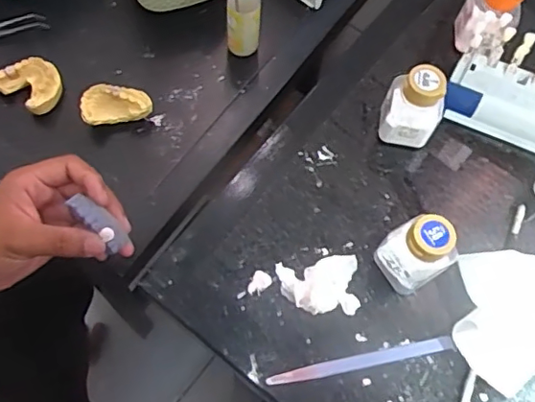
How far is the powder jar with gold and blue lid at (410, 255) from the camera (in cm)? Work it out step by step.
Opposite edges: (383, 275), (454, 227)
Physical span ≈ 6.3 cm
Span in the image = sqrt((454 - 383)^2 + (275 - 227)^2) = 86 px
Focal length ≈ 560 px
Depth = focal length * physical span / span in the image = 560 * 6.3 / 86 = 41.0 cm
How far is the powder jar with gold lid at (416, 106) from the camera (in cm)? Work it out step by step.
Opposite edges: (417, 65), (417, 149)
Physical span ≈ 6.9 cm
Span in the image = 149 - 65 = 84 px
Depth = focal length * physical span / span in the image = 560 * 6.9 / 84 = 46.0 cm
